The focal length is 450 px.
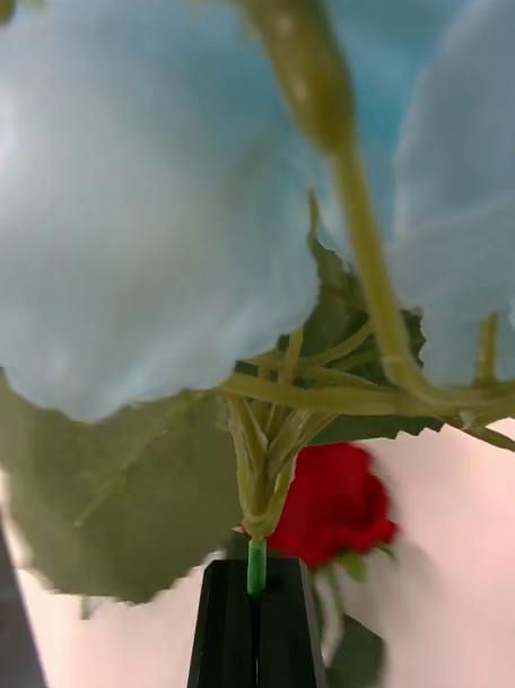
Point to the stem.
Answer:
[255, 564]

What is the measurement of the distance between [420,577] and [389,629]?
0.107 ft

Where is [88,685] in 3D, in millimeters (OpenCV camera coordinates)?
(-153, 310, 391)

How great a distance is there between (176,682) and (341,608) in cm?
17.8

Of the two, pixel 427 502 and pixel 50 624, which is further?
pixel 50 624

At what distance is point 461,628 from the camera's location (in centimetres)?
19.8

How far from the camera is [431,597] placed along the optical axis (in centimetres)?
20.9

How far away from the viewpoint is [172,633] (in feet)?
1.073

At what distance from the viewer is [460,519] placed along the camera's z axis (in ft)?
0.683

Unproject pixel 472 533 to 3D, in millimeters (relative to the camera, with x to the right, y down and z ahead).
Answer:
(99, 87, 203)

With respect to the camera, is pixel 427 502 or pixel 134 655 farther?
pixel 134 655

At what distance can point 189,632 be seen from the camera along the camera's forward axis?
0.314 m

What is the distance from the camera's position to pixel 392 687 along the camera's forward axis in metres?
0.212

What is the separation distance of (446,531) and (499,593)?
0.102 ft

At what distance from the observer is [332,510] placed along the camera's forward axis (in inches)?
8.17

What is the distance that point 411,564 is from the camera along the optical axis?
21.9 cm

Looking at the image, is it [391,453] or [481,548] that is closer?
[481,548]

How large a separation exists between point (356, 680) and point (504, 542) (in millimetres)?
96
